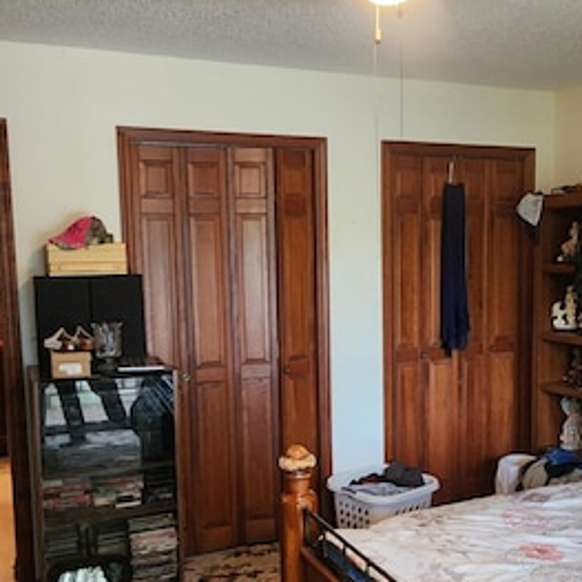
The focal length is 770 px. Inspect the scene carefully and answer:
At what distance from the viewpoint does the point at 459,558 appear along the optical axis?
215 cm

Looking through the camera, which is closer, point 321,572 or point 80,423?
point 321,572

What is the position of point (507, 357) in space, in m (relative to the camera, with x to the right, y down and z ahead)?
(1.35, 0.42, 4.67)

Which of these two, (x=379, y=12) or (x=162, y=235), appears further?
(x=162, y=235)

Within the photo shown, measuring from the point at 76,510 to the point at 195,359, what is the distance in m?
1.03

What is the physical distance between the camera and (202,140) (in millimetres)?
3988

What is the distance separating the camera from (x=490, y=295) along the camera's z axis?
15.1 ft

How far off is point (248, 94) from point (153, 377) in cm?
155

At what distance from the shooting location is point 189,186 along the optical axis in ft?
13.2

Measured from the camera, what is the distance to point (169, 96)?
390 cm

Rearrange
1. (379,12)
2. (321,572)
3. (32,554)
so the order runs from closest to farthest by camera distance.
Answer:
(321,572), (379,12), (32,554)

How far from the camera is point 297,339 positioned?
4.27m

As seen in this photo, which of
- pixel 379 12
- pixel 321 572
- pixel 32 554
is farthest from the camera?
pixel 32 554

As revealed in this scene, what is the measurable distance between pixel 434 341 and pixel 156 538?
1972mm

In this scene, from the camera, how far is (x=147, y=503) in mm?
3440

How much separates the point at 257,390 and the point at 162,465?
88cm

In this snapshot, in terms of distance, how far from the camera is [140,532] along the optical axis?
3.42 metres

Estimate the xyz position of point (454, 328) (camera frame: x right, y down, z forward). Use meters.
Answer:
(0.96, 0.23, 4.42)

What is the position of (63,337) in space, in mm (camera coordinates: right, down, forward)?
(-962, 210, 3408)

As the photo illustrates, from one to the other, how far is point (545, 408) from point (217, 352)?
2.03 m

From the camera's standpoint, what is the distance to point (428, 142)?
14.5 feet

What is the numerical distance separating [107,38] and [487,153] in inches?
87.9

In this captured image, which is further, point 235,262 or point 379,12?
point 235,262
